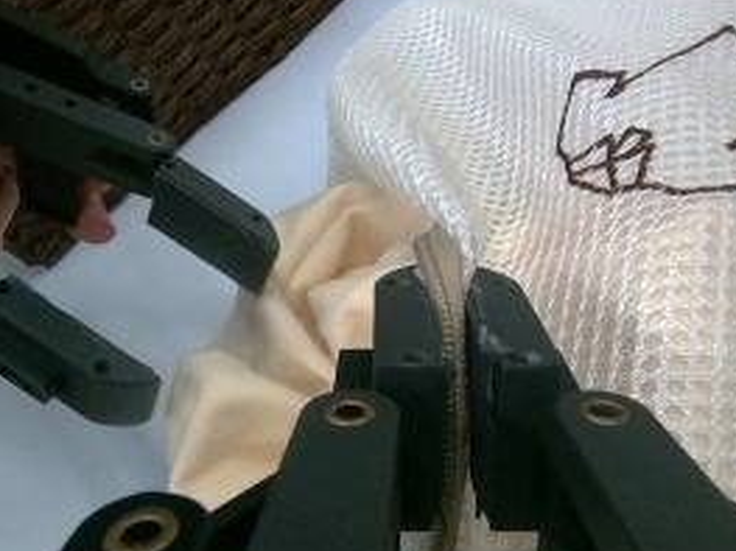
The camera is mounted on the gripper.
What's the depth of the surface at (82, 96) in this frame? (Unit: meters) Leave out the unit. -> 0.181
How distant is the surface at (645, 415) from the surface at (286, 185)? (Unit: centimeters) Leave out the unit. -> 26.7
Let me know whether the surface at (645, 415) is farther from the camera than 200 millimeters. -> No.
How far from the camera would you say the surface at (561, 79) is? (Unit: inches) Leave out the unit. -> 7.1
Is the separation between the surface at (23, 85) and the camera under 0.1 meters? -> No.
